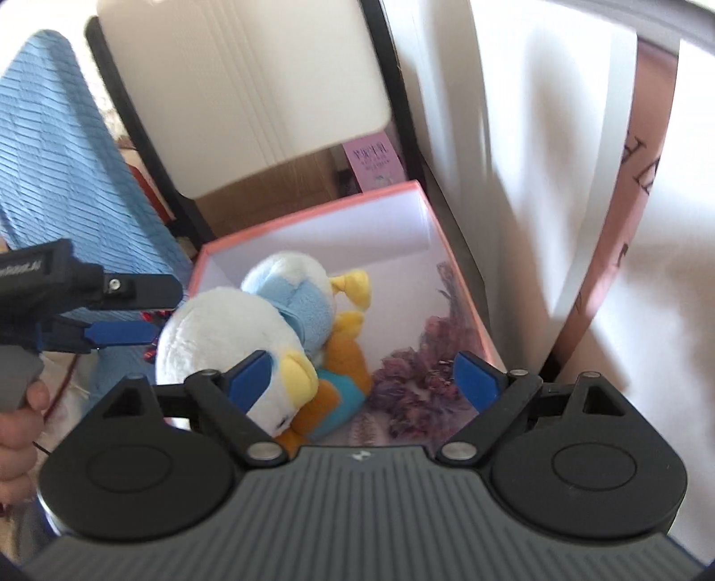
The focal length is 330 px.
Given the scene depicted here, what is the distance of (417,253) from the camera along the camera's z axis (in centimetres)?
42.6

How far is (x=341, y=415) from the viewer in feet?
0.759

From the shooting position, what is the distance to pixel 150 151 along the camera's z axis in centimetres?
29.7

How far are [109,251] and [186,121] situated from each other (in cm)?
19.2

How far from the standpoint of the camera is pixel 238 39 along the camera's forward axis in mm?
248

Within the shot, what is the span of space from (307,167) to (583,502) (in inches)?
30.91

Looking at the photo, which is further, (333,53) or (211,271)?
(211,271)

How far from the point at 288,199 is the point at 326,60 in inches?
20.25

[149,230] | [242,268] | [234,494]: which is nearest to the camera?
[234,494]

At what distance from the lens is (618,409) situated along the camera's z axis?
6.3 cm

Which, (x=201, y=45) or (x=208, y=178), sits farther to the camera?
(x=208, y=178)

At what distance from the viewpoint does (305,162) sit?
730 millimetres

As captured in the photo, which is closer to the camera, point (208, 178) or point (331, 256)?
point (208, 178)

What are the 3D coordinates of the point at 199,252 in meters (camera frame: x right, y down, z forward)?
(-0.214, -0.034, 0.380)

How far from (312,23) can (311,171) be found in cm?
50.2

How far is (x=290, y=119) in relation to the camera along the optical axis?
0.321 meters

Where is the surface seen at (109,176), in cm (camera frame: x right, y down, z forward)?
(-26.8, -10.8, 25.0)

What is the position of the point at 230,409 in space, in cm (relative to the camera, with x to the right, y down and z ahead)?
(-3.3, 3.1, 7.0)

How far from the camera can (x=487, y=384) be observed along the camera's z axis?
9.9 cm

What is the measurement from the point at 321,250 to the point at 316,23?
27.5 centimetres

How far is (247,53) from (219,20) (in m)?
0.052

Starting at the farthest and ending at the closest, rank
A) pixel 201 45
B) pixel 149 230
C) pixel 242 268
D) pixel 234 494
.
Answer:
1. pixel 242 268
2. pixel 149 230
3. pixel 201 45
4. pixel 234 494

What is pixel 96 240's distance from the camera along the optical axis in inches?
12.25
